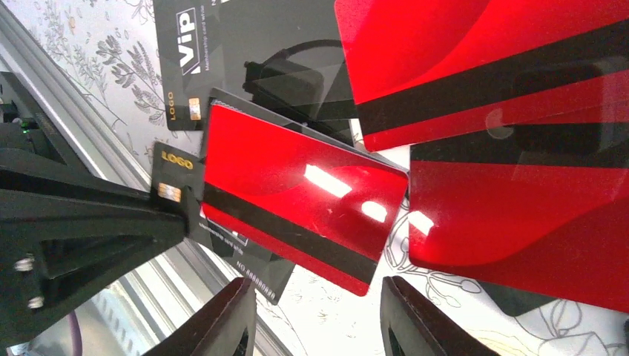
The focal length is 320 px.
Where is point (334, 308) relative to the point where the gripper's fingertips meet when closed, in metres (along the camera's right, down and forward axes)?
(0.006, 0.020, 0.039)

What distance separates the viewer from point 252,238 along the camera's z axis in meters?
0.143

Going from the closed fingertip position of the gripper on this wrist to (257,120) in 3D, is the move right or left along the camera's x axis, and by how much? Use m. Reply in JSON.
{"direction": "left", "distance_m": 0.024}

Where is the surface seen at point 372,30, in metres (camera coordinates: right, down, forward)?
(0.018, -0.049, 0.102)

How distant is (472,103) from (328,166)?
0.164 ft

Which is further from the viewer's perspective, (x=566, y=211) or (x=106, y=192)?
(x=106, y=192)

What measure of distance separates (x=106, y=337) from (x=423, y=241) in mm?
318

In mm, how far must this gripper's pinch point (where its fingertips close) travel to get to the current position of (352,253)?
28

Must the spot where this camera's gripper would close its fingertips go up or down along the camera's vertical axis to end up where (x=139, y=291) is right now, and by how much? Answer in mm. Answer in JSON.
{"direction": "down", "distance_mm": 49}

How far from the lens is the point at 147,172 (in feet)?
0.668

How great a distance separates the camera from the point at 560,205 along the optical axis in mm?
83

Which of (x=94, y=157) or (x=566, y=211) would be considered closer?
(x=566, y=211)

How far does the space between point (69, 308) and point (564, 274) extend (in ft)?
0.635

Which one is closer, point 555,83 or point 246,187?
point 555,83

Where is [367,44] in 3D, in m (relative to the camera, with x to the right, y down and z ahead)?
(0.017, -0.045, 0.104)

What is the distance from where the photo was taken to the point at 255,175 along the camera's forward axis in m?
0.131

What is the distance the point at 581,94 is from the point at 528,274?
50 millimetres

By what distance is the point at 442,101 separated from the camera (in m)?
0.095

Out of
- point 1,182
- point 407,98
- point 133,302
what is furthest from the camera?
point 133,302

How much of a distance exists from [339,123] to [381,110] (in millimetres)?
17

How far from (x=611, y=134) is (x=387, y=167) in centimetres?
5.6

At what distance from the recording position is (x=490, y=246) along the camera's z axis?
0.311ft

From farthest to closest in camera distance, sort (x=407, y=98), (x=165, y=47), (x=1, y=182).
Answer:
1. (x=165, y=47)
2. (x=1, y=182)
3. (x=407, y=98)

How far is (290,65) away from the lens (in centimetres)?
12.4

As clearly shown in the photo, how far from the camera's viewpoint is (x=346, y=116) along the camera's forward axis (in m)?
0.114

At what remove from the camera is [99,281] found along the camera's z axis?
15.0cm

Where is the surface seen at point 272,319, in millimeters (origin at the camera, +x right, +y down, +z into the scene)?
(-22, 69, 159)
